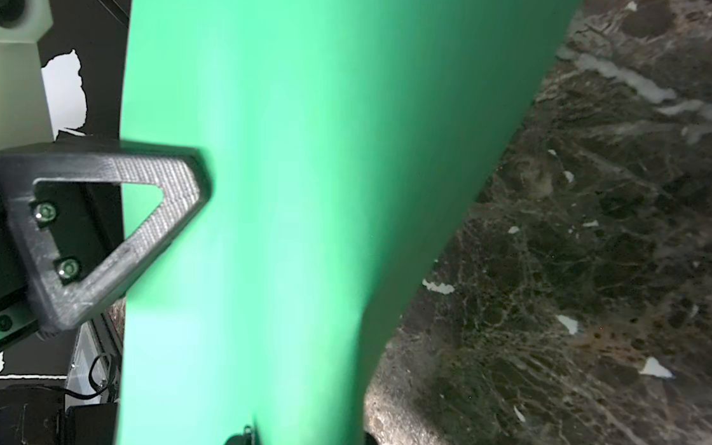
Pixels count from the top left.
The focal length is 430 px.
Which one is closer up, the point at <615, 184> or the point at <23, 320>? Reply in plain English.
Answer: Pretty sure it's the point at <23, 320>.
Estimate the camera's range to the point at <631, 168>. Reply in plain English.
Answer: Approximately 7 inches.
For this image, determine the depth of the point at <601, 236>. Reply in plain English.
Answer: Somewhere near 7 inches.
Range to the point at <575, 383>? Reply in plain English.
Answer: The camera is 7 inches from the point at <575, 383>.
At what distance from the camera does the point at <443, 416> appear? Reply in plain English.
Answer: That's 8 inches.
